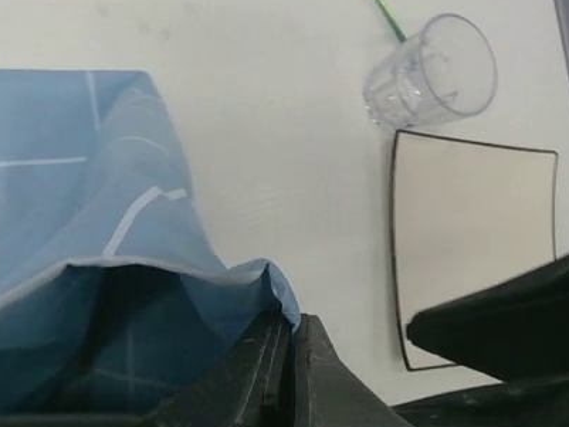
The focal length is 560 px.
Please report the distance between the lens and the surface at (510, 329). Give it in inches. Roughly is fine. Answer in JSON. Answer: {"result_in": 7}
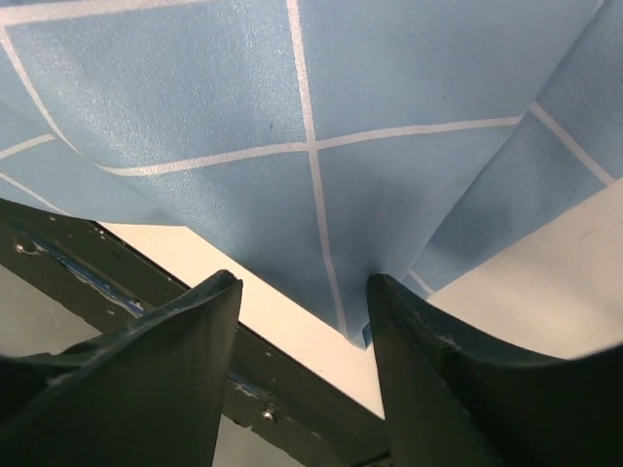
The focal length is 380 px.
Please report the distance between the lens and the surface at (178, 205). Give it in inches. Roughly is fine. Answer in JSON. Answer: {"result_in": 5}
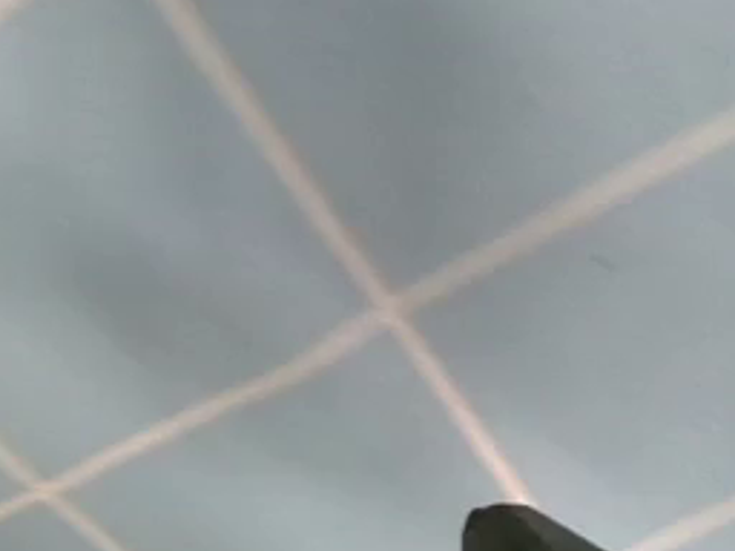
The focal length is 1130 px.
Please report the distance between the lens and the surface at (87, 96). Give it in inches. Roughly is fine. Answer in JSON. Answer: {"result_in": 7}
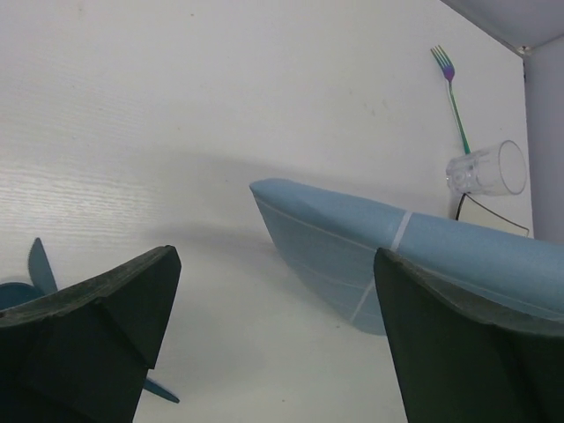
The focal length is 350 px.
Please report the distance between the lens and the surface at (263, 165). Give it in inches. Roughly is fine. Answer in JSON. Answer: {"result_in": 15}
